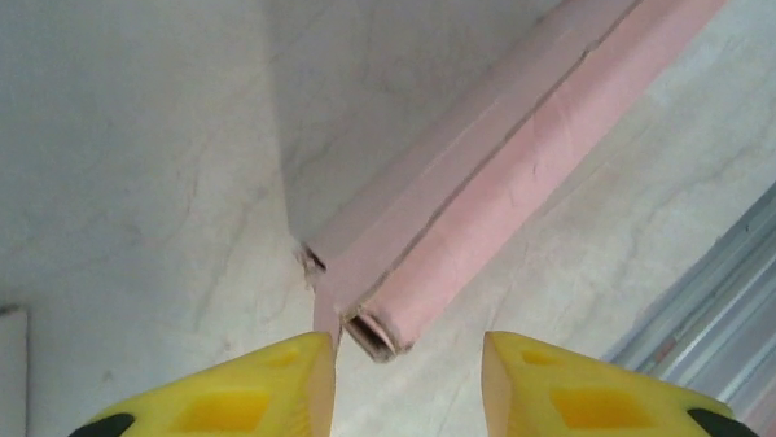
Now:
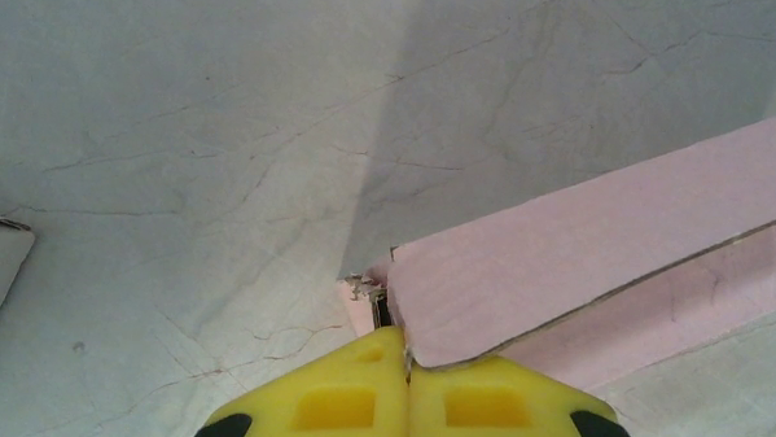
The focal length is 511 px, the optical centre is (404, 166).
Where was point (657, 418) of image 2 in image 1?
[568, 242]
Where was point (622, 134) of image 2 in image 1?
[475, 35]
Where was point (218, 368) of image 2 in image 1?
[226, 344]
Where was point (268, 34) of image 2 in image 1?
[145, 63]
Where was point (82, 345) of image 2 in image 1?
[109, 374]
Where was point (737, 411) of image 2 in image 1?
[623, 214]
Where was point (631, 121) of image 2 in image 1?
[479, 21]
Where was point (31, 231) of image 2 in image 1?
[20, 308]
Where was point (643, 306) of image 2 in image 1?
[474, 203]
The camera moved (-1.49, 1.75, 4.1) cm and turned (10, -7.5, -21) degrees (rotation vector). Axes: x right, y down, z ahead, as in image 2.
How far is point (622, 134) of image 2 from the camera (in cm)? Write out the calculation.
Same point in image 1: (475, 35)
Lens distortion: small
Without the rotation = (475, 35) rotated by (-10, 7.5, 21) degrees = (568, 169)
Parallax in x = 568 - 622 = -54 px
Pixels from centre = 568 - 404 = 164 px
Depth = (focal length * move right - pixels from centre * move ahead) / parallax = (511 * (-1.49) - 164 * 4.1) / (-54) = (-761.39 - 672.4) / (-54) = -1433.79 / (-54) = 26.6 cm
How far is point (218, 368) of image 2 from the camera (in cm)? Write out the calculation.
Same point in image 1: (226, 344)
Lens distortion: small
Without the rotation = (226, 344) rotated by (-10, 7.5, 21) degrees = (219, 371)
Parallax in y = 371 - 368 = 3 px, too small to triangulate
Depth by eye: about 20.6 cm
